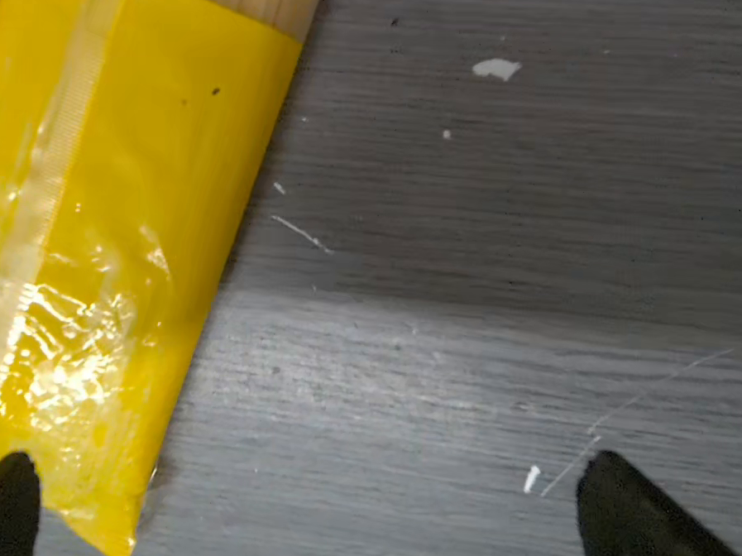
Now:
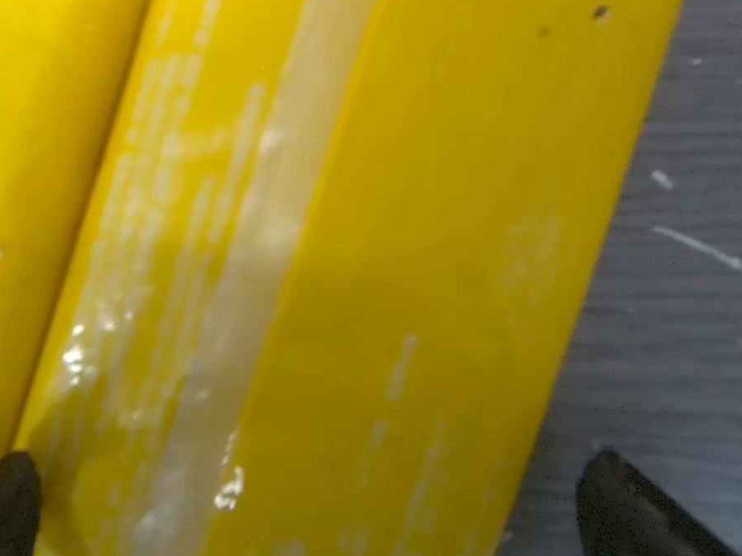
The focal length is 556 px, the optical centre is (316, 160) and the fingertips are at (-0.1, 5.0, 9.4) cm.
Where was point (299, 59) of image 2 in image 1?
[52, 109]
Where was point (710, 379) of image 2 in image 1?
[296, 307]
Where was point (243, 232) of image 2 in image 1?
[22, 206]
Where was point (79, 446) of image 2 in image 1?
out of view
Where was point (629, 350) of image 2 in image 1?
[251, 287]
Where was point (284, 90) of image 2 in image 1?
[44, 126]
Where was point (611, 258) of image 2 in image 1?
[246, 232]
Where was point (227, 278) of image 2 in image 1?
[13, 231]
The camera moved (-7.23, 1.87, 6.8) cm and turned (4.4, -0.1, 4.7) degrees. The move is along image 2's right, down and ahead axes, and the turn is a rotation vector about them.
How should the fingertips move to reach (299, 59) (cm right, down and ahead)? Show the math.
In image 1: (52, 109)
Lens distortion: small
With the camera's turn undone = (52, 109) rotated by (-4.4, 0.1, -4.7) degrees = (52, 173)
Disparity in x = 52 - 299 = -247 px
Pixels from centre = 52 - 316 = -264 px
Depth = (focal length * move right - pixels from centre * move ahead) / disparity = (556 * (-7.23) - (-264) * 6.8) / (-247) = (-4019.88 - (-1795.2)) / (-247) = -2224.68 / (-247) = 9.0 cm
Right of the camera = (x - centre x) * depth / focal length = (299 - 316) * 9.0 / 556 = -0.3 cm
Down from the camera = (y - centre y) * depth / focal length = (59 - 160) * 9.0 / 556 = -1.6 cm
From the fingertips = (right, down, depth) - fingertips = (-0.3, -1.6, 9.0) - (-0.1, 5.0, 9.4) = (-0.2, -6.6, -0.4) cm
If I closed now, would that point be between the fingertips? no
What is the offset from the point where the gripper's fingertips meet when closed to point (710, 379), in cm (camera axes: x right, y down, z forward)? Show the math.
In image 1: (296, 307)
Lens distortion: small
With the camera's turn undone = (296, 307) rotated by (-4.4, 0.1, -4.7) degrees = (311, 355)
Disparity in x = 311 - 710 = -399 px
Pixels from centre = 311 - 316 = -5 px
Depth = (focal length * move right - pixels from centre * move ahead) / disparity = (556 * (-7.23) - (-5) * 6.8) / (-399) = (-4019.88 - (-34)) / (-399) = -3985.88 / (-399) = 10.0 cm
Right of the camera ≈ 7.1 cm
Down from the camera ≈ 3.7 cm
From the fingertips = (right, down, depth) - fingertips = (7.1, 3.7, 10.0) - (-0.1, 5.0, 9.4) = (7.2, -1.3, 0.6) cm
If I closed now, would that point be between the fingertips? no
